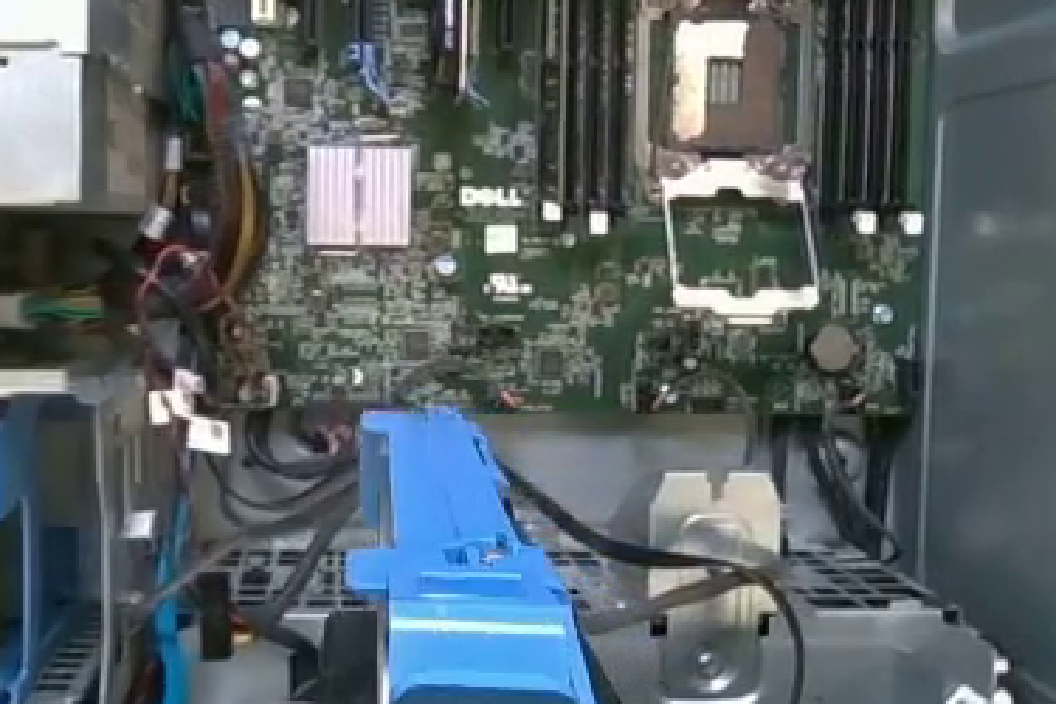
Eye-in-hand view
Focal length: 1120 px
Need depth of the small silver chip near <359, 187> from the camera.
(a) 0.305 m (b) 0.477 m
b
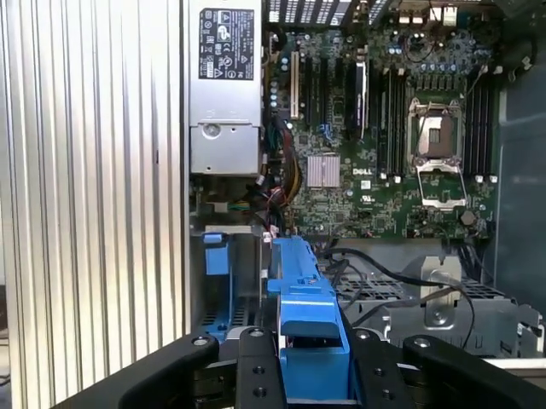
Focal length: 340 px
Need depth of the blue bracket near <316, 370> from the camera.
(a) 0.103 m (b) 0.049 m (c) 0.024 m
a
